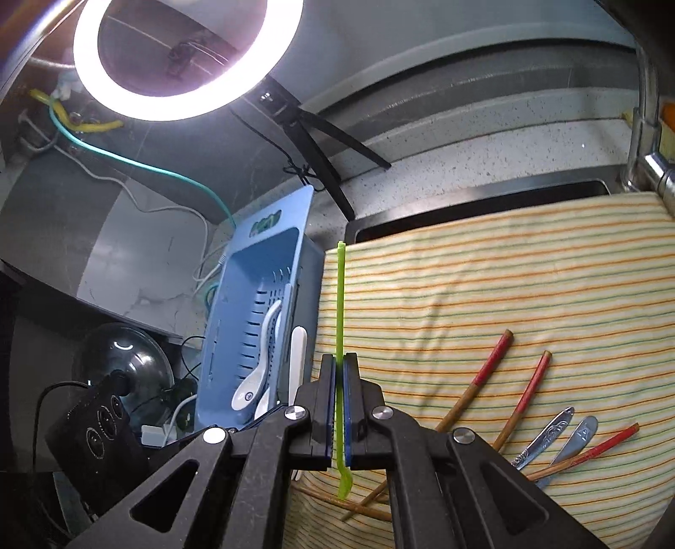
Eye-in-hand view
How far does the spot at <212, 254> lie from the point of view of this shot?
A) 586 millimeters
B) 1219 millimeters
A
How far from the spot at <247, 120> is the spot at <233, 187>?
A) 114 millimeters
B) 175 millimeters
B
Looking at this photo, what's the depth of the spot at <160, 152>?
A) 358 millimeters
B) 707 millimeters
A
Estimate the camera's range to the spot at <233, 187>.
A) 466 millimeters
B) 1010 millimeters
A
Are the camera and the spot at <223, 402> separated by more than 500 millimeters?
A) Yes
B) No
B
